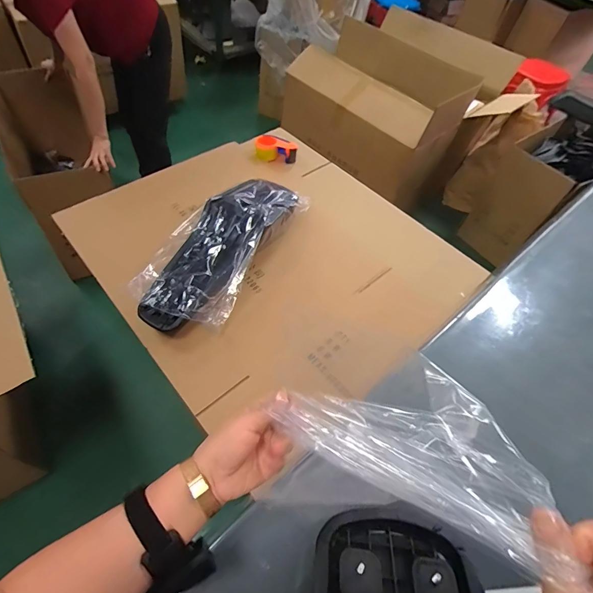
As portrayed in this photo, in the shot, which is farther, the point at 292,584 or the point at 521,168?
the point at 521,168

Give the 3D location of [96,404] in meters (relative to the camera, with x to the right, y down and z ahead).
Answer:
(-0.736, 0.398, 1.291)

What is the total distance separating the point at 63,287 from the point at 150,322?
0.994 meters

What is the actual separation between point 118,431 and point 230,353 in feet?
2.479

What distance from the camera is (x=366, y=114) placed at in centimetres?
162.7

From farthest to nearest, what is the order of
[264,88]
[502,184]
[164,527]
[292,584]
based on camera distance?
[264,88]
[502,184]
[292,584]
[164,527]

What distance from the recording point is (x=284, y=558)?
45.2 centimetres

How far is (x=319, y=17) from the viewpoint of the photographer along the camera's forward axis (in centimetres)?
191.0

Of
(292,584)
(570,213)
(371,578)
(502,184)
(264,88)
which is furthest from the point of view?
(264,88)

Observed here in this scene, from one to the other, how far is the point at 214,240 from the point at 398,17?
6.138 feet

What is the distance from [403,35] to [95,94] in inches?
67.56

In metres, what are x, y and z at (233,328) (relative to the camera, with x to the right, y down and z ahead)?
(-0.158, 0.082, 0.895)

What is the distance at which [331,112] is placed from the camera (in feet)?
5.556

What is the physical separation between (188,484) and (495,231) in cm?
192.0

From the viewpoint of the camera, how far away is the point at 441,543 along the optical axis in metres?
0.434

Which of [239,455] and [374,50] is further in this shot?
[374,50]

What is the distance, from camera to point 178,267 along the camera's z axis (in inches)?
35.71

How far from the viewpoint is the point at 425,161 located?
165.9cm

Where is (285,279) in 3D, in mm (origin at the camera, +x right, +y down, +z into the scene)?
(-32, -47, 1011)

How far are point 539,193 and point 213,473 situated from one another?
1895mm

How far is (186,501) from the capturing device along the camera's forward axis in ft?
1.125

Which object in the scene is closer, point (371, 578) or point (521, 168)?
point (371, 578)

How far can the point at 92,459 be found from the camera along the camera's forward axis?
4.143ft
